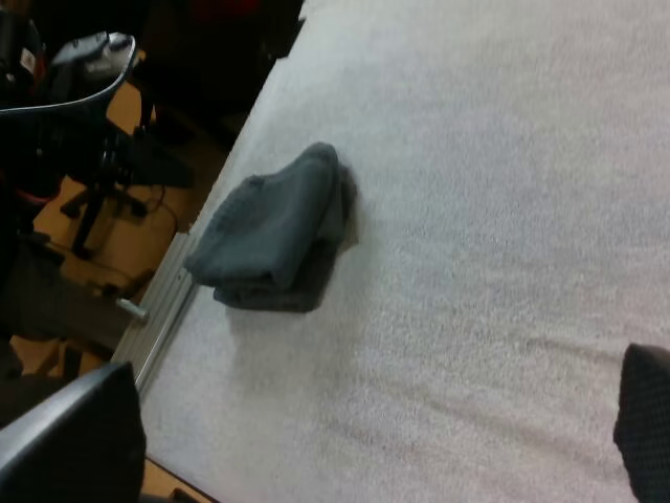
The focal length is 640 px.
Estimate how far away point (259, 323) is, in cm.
68.8
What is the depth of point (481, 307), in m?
0.529
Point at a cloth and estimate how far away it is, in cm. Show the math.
Location: (266, 250)
Edges: (236, 307), (333, 148)
Size in the image = sqrt((333 - 236)^2 + (307 - 148)^2) = 186 px
True size ≈ 20.2 cm
Distance from the camera = focal length * true size / size in the image = 640 * 20.2 / 186 = 69.5 cm
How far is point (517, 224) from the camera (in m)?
0.543
